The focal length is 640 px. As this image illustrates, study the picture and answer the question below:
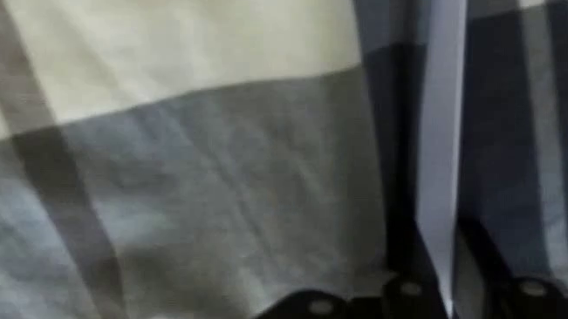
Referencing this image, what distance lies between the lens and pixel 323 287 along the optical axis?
0.153 metres

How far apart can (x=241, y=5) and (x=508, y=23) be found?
5.4cm

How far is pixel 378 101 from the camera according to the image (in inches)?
5.41

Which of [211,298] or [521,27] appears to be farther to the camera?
[211,298]

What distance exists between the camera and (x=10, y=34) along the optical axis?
13.4cm

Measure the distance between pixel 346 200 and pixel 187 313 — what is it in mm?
50

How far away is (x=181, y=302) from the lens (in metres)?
0.158

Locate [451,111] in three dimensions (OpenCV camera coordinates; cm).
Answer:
(3.6, -1.0, 13.6)

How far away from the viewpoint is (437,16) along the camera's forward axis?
0.129m

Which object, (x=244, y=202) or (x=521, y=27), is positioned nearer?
(x=521, y=27)

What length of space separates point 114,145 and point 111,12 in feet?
0.094

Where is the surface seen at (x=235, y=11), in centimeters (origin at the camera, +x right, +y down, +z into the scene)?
(-1.0, -3.0, 13.3)

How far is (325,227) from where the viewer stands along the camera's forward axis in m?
0.148

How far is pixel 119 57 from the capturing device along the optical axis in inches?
5.36

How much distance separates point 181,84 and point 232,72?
1.1 centimetres

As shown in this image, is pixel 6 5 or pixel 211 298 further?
pixel 211 298

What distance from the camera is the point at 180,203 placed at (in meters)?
0.149
